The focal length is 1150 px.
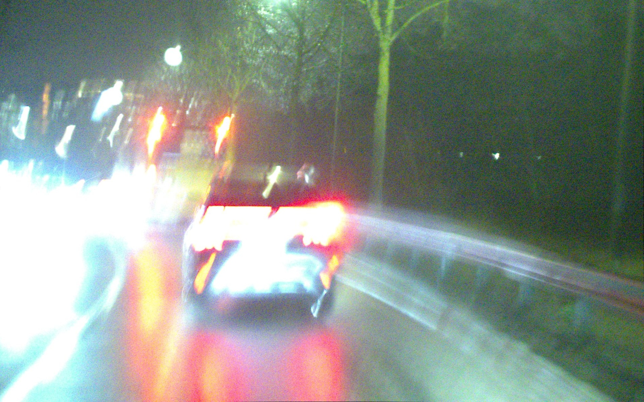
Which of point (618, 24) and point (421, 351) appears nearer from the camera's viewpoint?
point (421, 351)

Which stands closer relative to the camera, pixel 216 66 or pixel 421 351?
pixel 421 351

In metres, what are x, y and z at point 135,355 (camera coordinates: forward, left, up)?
(9.95, 1.60, -1.37)

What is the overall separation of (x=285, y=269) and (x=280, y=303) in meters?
0.38

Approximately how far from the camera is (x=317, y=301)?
12.5m

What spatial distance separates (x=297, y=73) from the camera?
120 feet

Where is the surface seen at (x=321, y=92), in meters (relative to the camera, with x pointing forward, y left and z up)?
(39.40, -0.05, 3.54)

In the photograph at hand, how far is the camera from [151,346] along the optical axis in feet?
33.7

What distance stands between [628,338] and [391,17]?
52.5ft

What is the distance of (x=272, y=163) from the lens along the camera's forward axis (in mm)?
12514

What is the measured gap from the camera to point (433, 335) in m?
11.2

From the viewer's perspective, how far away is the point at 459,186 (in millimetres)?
42739

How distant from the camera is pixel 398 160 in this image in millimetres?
25395

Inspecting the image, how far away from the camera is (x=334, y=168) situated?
41.0 ft

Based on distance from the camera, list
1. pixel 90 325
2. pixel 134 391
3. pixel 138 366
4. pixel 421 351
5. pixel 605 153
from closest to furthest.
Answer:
1. pixel 134 391
2. pixel 138 366
3. pixel 421 351
4. pixel 90 325
5. pixel 605 153

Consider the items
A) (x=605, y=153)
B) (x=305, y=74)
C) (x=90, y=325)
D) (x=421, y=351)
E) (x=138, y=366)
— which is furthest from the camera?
(x=605, y=153)

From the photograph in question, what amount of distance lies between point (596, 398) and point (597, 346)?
85.3 inches

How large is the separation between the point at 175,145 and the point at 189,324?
67.1 ft

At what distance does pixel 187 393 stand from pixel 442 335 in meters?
3.82

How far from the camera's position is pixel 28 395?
318 inches

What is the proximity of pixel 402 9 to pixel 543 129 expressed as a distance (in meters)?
14.8

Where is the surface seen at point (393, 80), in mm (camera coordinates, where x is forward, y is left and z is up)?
(25095, -1621, 2522)

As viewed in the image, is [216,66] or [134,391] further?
[216,66]
